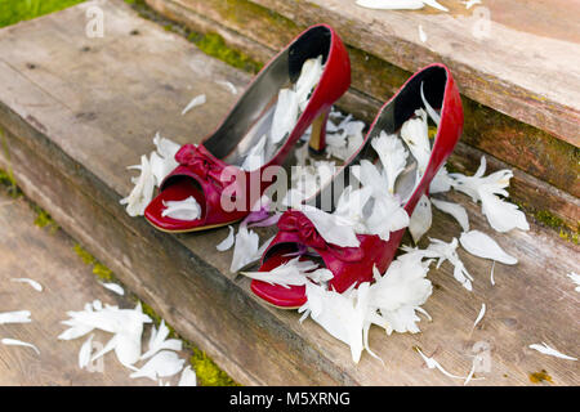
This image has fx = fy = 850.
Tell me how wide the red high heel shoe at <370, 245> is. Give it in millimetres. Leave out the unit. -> 67
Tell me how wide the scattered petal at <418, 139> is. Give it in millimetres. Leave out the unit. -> 20
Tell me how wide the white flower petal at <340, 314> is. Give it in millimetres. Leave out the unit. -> 45
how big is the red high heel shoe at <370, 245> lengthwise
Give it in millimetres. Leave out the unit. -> 223
